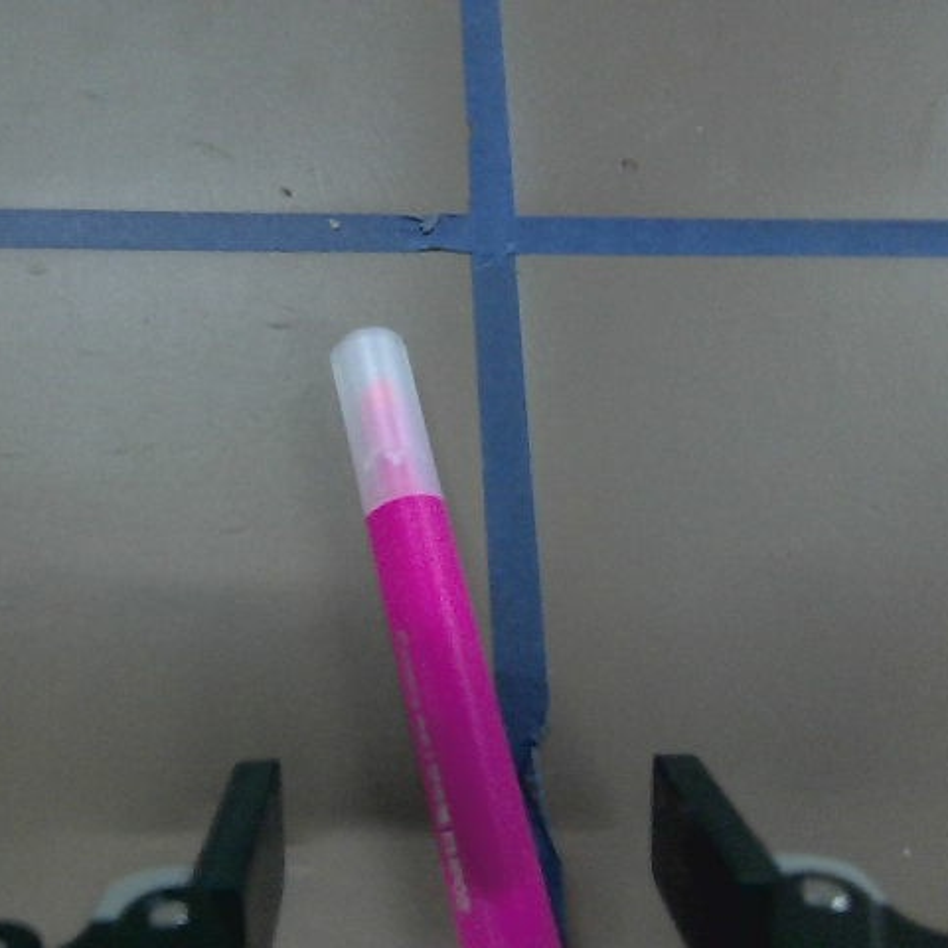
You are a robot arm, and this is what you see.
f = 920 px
what's the side-to-side gap from the fingers to the pink pen at (x=500, y=903)
=> 0.5 centimetres to the right
